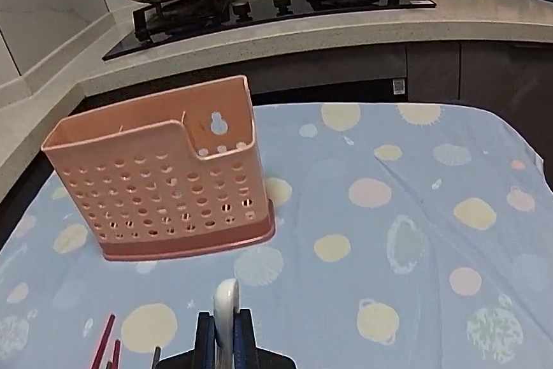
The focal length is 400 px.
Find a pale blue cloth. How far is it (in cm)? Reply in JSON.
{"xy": [467, 310], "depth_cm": 26.7}
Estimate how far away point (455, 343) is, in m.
0.25
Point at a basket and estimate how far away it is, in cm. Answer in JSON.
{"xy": [162, 174], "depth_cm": 32.7}
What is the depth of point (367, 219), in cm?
36.5
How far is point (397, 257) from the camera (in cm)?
32.2
